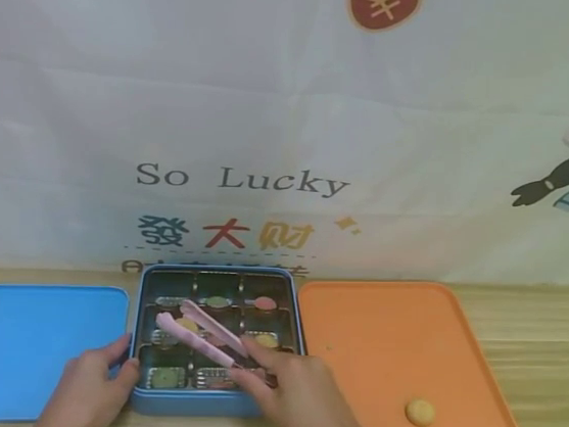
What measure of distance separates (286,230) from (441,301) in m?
0.249

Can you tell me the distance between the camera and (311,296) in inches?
27.66

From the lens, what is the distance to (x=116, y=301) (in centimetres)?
63.2

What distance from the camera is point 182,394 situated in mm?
512

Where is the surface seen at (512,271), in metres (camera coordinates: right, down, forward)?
(0.312, 0.089, 0.745)

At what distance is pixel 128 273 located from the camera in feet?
2.191

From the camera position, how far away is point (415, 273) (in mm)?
727

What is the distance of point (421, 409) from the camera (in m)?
0.580

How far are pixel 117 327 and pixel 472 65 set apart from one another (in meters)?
0.479

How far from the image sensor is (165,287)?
66.0cm

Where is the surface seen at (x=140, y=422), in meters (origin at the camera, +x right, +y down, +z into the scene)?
(-0.148, 0.239, 0.525)

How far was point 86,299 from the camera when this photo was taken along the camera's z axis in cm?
62.0

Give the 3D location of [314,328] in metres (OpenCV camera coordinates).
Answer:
(0.037, 0.162, 0.666)

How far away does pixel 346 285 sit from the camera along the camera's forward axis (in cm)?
71.9

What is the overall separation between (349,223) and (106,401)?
329mm
